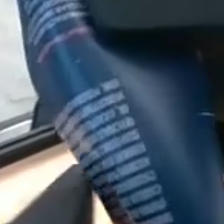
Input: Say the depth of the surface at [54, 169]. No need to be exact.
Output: Close to 0.61 metres.
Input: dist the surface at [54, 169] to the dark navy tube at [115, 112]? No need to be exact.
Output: Best guess: 0.53 metres.
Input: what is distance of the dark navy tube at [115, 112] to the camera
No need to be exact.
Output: That's 0.09 metres.
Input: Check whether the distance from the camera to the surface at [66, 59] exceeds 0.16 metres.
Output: No.
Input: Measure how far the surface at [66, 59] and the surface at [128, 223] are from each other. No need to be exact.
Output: They're about 0.03 metres apart.
